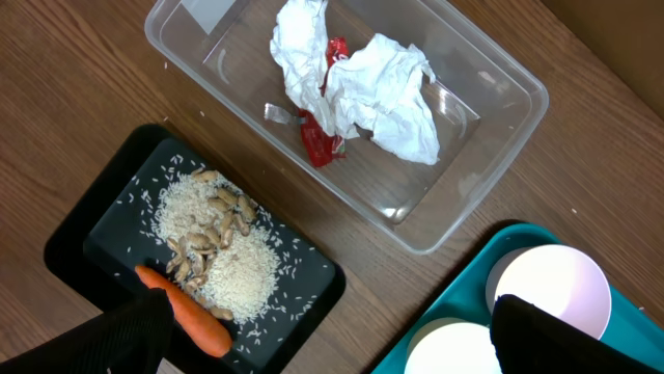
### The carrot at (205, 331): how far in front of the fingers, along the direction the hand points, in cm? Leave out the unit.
18.2

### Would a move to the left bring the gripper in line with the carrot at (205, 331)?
Yes

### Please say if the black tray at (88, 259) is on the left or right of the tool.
left

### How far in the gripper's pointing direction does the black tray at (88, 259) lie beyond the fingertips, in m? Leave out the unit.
0.228

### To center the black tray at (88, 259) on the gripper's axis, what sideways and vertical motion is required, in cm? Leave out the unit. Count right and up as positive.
[-27.3, -16.3]

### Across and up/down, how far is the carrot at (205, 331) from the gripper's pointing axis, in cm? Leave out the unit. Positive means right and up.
[-13.5, -22.3]

